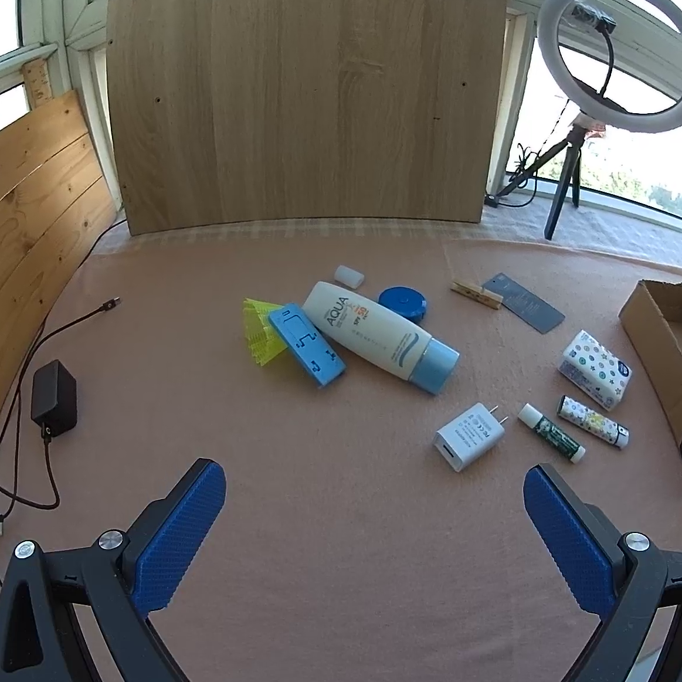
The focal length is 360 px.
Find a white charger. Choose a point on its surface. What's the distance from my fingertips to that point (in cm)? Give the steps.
Where the fingertips would meet: pixel (374, 450), depth ≈ 13.1 cm
White charger: pixel (472, 431), depth ≈ 26.9 cm
Forward = object depth − fingertip depth = 26.9 − 13.1 = 13.8 cm
Right of the fingertips ≈ 7.6 cm
Down from the fingertips ≈ 2.4 cm
Total distance = √(forward² + right² + down²) = √(13.8² + 7.6² + 2.4²) = 15.9 cm
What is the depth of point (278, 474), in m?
0.263
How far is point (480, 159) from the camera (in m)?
0.438
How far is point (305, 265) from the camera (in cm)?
41.7
